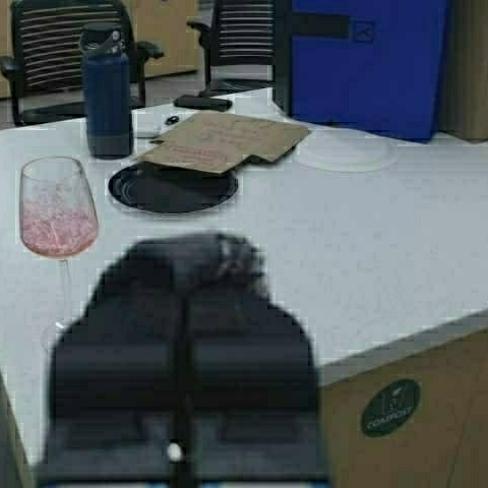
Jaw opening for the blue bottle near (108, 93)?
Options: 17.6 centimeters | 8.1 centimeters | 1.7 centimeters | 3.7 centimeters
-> 8.1 centimeters
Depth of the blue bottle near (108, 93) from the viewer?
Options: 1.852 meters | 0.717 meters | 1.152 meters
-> 1.152 meters
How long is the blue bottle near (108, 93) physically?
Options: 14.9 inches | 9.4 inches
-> 9.4 inches
